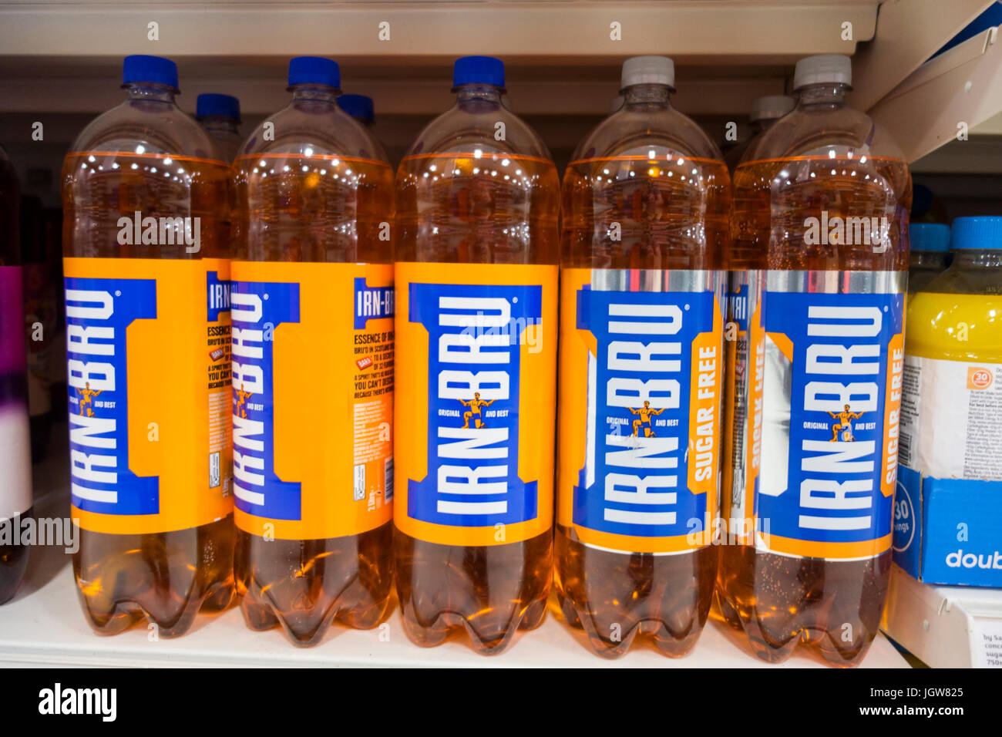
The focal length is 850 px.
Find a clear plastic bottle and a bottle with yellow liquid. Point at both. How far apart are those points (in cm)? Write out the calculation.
Clear plastic bottle: at (814, 376), depth ≈ 45.9 cm
Bottle with yellow liquid: at (146, 360), depth ≈ 47.5 cm
Difference across the image ≈ 36.8 cm
Depth difference = 47.5 − 45.9 = 1.6 cm
Distance = √(difference across the image² + depth difference²) = √(36.8² + 1.6²) = 36.8 cm
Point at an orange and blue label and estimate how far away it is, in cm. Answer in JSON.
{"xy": [475, 400], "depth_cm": 46.4}
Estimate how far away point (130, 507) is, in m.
0.477
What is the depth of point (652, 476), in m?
0.463
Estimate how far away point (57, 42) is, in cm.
52.4
